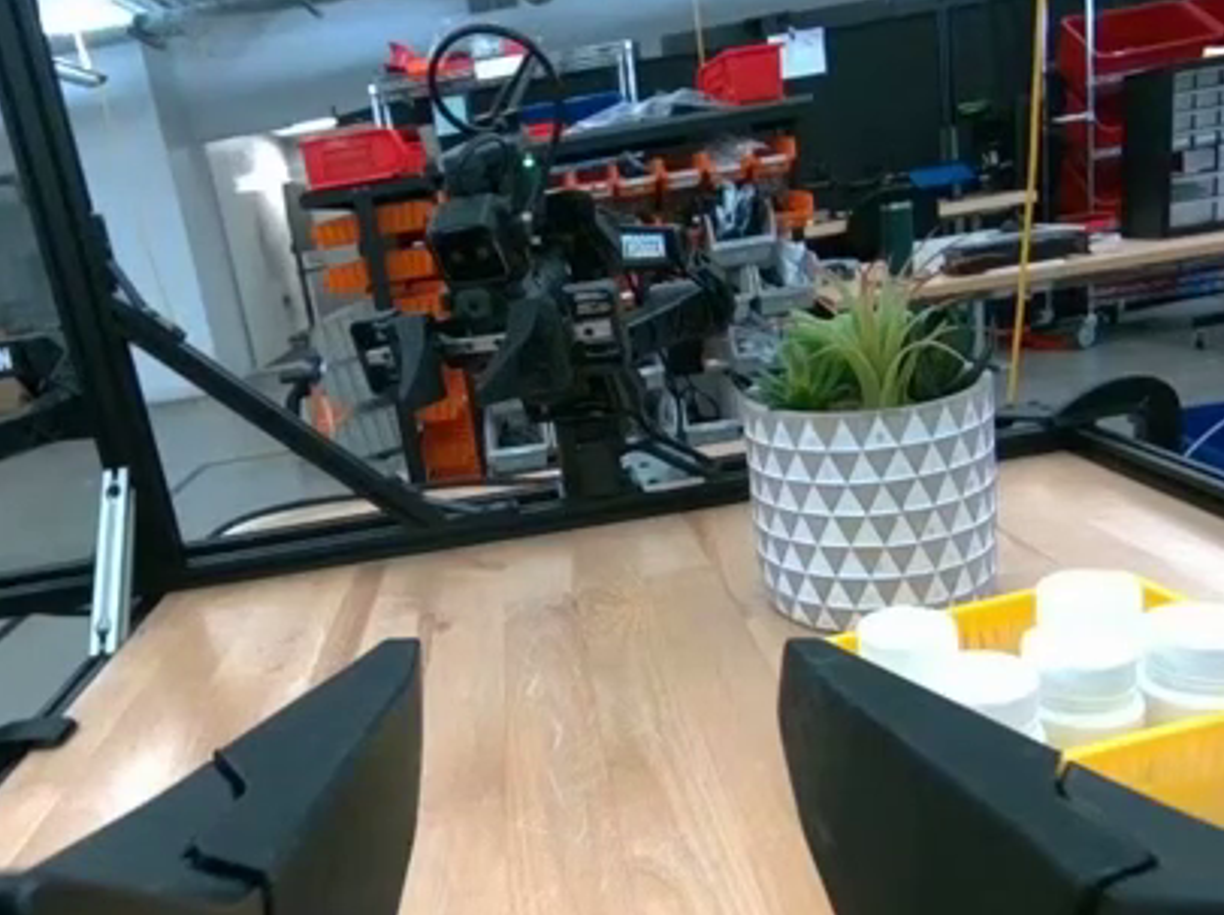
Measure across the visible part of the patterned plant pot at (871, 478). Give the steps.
True size ~ 12.5 cm
Edges: (753, 519), (994, 494)
Apparent size = sqrt((994 - 753)**2 + (519 - 494)**2) = 242 px
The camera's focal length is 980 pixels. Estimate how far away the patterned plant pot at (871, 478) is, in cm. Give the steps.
Distance = focal length * true size / apparent size = 980 * 12.5 / 242 = 50.6 cm
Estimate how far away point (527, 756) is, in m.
0.468
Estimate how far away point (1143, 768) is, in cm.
31.5
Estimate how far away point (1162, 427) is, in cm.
76.0
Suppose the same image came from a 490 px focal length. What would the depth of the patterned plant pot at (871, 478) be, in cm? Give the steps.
Distance = focal length * true size / apparent size = 490 * 12.5 / 242 = 25.3 cm
